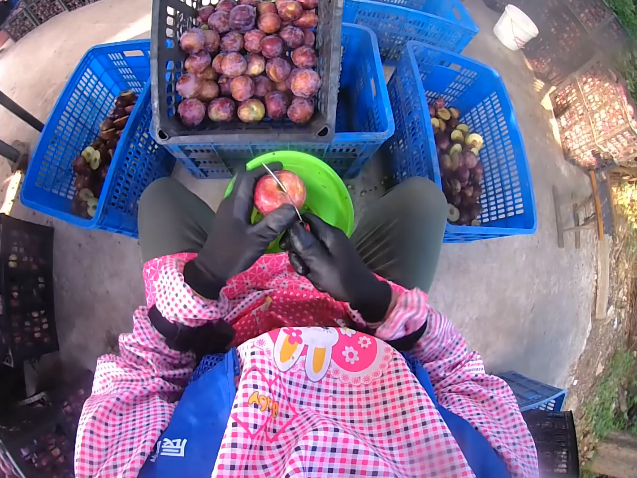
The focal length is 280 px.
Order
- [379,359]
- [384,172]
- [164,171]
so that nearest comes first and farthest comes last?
[379,359] → [164,171] → [384,172]

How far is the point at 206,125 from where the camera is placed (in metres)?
0.51

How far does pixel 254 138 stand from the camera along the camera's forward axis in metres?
0.48

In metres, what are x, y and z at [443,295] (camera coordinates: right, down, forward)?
(0.420, 0.188, 0.838)

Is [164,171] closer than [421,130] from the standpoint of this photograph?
No

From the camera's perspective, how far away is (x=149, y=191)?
1.415 feet

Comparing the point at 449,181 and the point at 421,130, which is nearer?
the point at 421,130

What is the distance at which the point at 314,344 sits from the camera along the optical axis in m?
0.26

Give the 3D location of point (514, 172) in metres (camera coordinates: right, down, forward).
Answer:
(0.585, -0.192, 0.644)

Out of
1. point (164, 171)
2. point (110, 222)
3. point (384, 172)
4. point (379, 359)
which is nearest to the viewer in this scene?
point (379, 359)

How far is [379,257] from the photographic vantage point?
1.478 ft

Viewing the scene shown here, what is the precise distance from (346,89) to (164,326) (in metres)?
0.84

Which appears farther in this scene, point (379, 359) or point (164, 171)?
point (164, 171)

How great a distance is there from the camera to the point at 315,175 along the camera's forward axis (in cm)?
61.8

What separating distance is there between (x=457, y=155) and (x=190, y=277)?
793mm

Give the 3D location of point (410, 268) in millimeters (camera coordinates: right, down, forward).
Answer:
(155, 49, 442)

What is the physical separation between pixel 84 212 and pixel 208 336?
2.390 ft

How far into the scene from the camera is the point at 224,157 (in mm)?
637

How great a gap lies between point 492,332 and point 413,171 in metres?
0.69

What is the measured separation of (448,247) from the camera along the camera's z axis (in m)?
0.85

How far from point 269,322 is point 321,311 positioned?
2.93 inches

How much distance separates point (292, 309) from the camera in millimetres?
363

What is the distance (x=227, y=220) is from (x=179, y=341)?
0.17 metres
